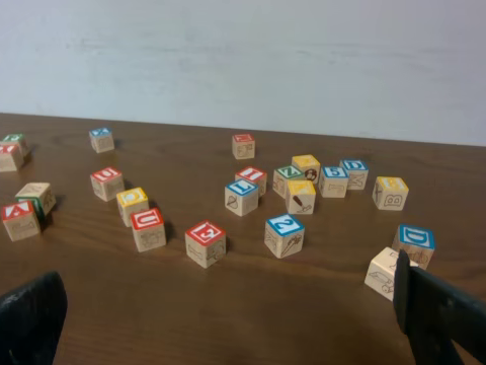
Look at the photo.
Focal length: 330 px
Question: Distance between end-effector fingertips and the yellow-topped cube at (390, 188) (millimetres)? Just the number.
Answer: 364

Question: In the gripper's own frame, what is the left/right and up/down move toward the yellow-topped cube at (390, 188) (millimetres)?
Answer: right: 197, then down: 102

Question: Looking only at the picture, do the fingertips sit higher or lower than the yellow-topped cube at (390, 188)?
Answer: lower

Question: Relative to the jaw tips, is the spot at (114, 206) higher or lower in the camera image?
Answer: higher

